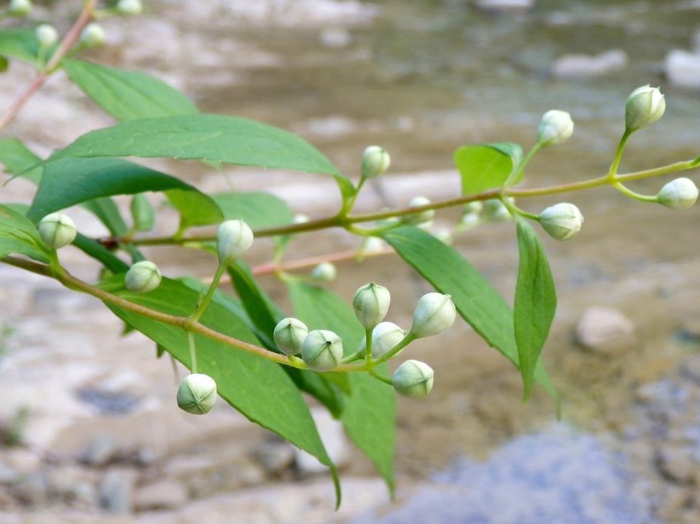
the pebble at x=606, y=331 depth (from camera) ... 2.2 metres
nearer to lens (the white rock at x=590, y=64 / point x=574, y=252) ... point x=574, y=252
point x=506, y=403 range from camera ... 2.1 metres
